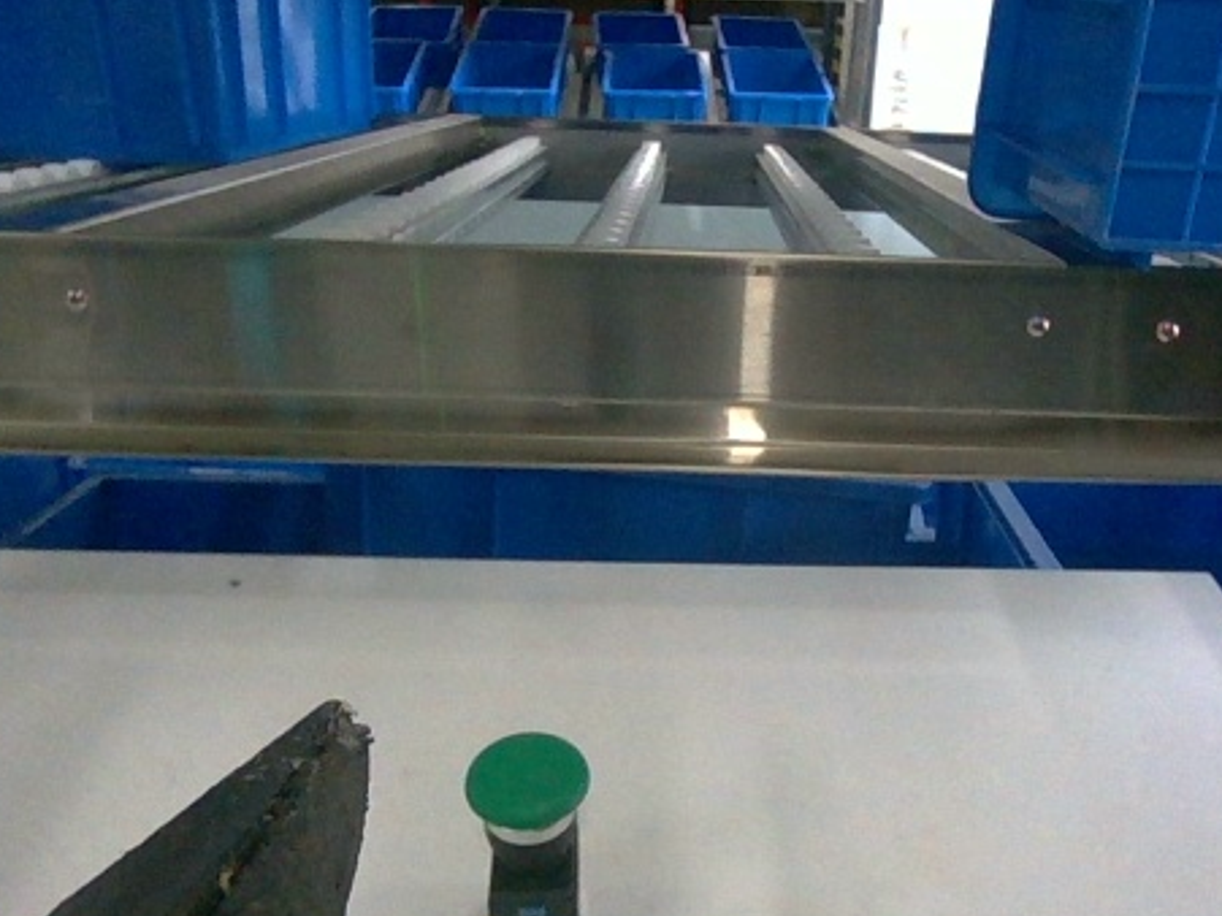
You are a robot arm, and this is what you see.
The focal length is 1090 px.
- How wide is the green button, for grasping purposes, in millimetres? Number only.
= 37
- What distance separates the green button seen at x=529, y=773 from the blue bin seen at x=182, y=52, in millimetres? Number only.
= 798
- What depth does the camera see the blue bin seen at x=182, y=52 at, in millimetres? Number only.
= 880
